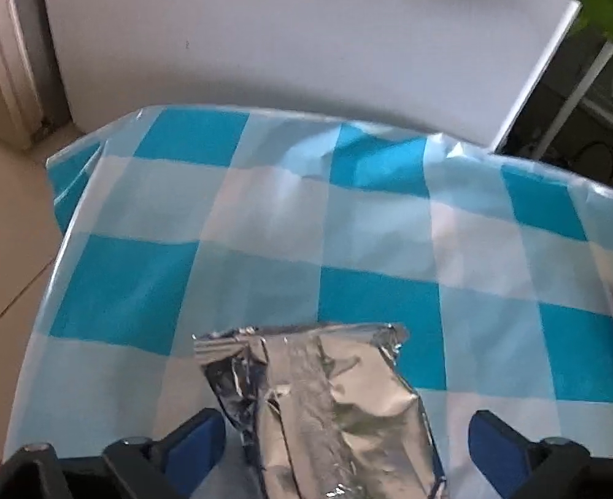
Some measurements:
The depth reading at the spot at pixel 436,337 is 190 millimetres.
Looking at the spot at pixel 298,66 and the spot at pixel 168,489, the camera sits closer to the spot at pixel 168,489.
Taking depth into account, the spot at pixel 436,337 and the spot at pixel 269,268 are 79 millimetres apart.
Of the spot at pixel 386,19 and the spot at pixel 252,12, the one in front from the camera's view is the spot at pixel 386,19.
